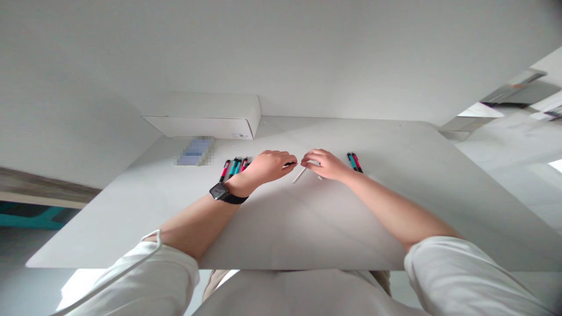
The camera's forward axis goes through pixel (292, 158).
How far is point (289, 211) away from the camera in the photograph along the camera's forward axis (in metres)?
0.360

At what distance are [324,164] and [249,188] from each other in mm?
197

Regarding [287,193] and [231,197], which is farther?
[287,193]

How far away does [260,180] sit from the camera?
303 mm

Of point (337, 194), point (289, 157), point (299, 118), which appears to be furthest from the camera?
point (299, 118)

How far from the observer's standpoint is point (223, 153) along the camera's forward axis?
523 millimetres

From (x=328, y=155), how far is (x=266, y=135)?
323 mm

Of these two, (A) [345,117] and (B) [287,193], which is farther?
(A) [345,117]

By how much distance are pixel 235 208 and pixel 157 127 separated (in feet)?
1.717

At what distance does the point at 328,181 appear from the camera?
419mm

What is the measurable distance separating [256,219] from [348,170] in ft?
0.943

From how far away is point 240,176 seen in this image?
0.996 ft

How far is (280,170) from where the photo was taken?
32.7 cm

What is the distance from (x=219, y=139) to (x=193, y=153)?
12.0cm

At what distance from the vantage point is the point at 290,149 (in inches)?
20.56

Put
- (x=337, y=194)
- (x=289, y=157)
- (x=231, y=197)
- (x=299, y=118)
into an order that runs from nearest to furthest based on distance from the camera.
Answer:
1. (x=231, y=197)
2. (x=289, y=157)
3. (x=337, y=194)
4. (x=299, y=118)

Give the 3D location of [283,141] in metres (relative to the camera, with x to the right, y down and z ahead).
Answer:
(-0.035, -0.093, 0.557)

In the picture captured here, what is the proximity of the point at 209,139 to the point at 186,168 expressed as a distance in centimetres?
15.5

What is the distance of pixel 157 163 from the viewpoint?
1.496 feet

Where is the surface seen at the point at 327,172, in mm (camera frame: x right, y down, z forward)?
(92, 48, 348)

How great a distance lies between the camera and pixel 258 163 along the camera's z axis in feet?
1.057

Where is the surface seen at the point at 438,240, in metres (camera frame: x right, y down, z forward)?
(0.266, 0.197, 0.246)

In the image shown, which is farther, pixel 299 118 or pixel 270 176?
pixel 299 118
